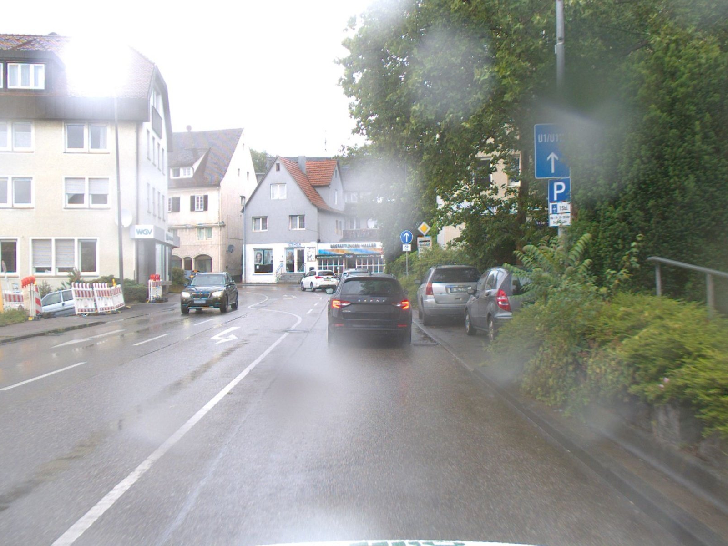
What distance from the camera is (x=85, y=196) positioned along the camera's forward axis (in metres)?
38.1

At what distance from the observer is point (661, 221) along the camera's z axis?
9119mm

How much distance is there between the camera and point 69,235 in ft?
124

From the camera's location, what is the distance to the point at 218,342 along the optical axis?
52.4 feet

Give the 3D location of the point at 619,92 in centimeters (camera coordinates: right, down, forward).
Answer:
(357, -241, 1024)

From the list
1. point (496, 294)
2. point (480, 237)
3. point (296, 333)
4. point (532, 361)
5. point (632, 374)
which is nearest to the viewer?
point (632, 374)

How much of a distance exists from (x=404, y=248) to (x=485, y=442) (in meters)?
28.6

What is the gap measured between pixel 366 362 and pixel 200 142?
2755 inches

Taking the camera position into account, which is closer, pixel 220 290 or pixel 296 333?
pixel 296 333

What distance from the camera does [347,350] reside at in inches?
555

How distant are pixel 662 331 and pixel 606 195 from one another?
14.0 ft

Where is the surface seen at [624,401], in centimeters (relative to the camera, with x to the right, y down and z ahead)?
(236, 111, 666)

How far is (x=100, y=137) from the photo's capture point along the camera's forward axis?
42745 mm

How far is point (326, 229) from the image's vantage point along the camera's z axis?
71.3 meters

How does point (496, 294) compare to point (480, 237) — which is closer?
point (496, 294)

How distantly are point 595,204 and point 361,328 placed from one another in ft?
18.5

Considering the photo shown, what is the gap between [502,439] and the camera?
6788 mm

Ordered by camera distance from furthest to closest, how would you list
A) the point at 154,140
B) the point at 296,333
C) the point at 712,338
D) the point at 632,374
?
the point at 154,140 → the point at 296,333 → the point at 632,374 → the point at 712,338

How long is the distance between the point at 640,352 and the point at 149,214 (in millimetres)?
36787

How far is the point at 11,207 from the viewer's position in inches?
1467

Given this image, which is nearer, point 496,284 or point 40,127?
point 496,284

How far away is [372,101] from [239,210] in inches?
2424

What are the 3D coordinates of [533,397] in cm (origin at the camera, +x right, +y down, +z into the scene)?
(195, 137, 848)
